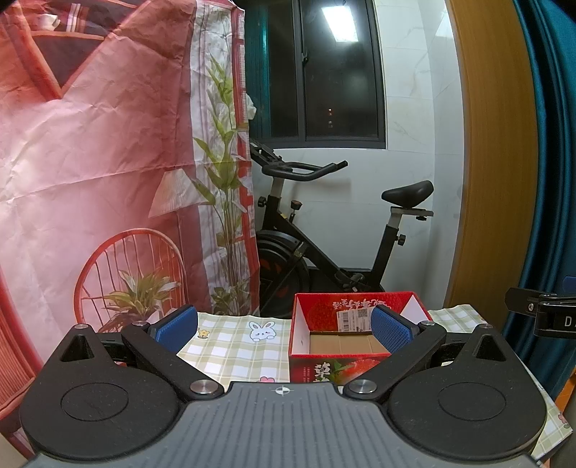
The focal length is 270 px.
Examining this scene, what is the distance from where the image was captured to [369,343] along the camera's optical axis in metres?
0.636

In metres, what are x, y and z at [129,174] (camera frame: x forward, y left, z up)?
(0.576, 0.383, 0.172)

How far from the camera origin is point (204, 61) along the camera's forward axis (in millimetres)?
769

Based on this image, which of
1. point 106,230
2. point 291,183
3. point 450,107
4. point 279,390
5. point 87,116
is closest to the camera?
point 279,390

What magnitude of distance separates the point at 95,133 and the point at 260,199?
93.9 cm

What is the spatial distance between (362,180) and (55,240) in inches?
55.65

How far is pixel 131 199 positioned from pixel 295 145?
3.921ft

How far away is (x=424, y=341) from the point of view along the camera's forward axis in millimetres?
80

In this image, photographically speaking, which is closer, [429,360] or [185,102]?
[429,360]

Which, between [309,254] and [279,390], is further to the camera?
[309,254]

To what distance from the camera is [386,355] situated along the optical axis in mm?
426

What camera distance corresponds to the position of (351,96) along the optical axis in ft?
4.613

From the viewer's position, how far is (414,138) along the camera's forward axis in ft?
4.113

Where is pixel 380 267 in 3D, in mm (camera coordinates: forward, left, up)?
(1235, -469, -115)

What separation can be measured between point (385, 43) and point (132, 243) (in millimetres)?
1570

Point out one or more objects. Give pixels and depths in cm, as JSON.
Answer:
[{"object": "black exercise bike", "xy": [315, 254], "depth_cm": 134.4}, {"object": "checked tablecloth", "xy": [234, 342], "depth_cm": 67.0}, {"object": "red cardboard box", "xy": [355, 304], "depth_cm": 64.8}, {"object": "pink printed backdrop", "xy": [90, 162], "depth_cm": 46.0}]

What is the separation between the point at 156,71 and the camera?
58.1 cm

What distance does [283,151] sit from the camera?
1546mm
